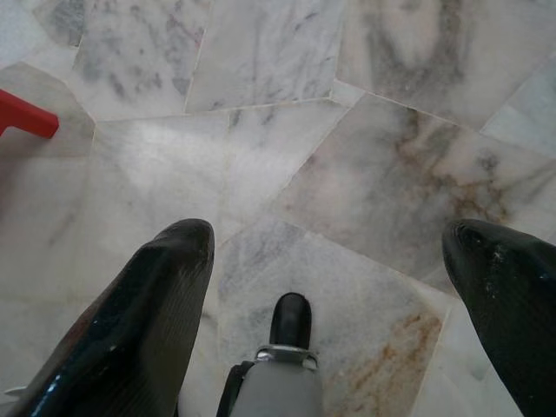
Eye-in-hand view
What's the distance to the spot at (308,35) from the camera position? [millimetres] 791 mm from the camera.
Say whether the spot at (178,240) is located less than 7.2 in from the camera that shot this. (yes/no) yes
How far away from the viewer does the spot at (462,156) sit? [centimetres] Looks like 70.7 cm.
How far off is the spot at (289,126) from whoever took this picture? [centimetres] It's about 75.1 cm away.
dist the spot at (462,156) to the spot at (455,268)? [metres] Looks like 0.704 m.
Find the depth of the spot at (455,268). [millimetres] 94 mm, roughly.
